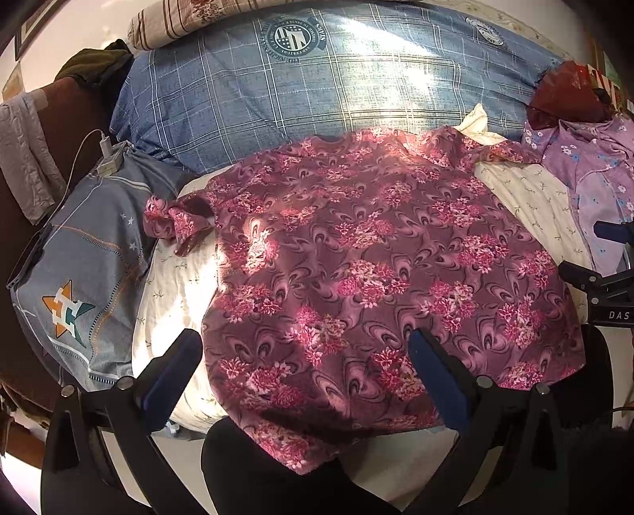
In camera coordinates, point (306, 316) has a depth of 22 centimetres.
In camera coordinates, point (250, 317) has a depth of 23 centimetres.
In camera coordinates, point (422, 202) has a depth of 31 centimetres.
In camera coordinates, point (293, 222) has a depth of 32 centimetres.
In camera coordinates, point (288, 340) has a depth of 22 centimetres.
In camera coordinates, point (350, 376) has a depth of 20 centimetres.
